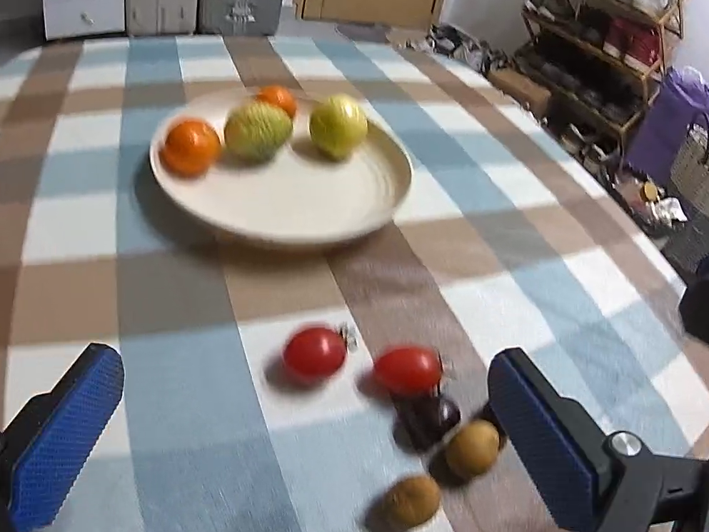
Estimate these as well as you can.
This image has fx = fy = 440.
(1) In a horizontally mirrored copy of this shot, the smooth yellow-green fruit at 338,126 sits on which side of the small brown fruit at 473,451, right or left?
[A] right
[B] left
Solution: [A] right
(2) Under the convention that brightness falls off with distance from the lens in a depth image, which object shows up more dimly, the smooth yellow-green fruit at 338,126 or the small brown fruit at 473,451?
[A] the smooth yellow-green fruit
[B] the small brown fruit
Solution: [A] the smooth yellow-green fruit
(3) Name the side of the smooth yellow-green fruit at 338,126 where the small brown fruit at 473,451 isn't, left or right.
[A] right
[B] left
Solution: [B] left
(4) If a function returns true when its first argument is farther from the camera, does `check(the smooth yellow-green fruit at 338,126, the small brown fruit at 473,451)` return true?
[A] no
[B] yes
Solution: [B] yes
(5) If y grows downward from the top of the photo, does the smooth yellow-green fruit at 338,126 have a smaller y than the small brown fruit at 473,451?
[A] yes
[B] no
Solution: [A] yes
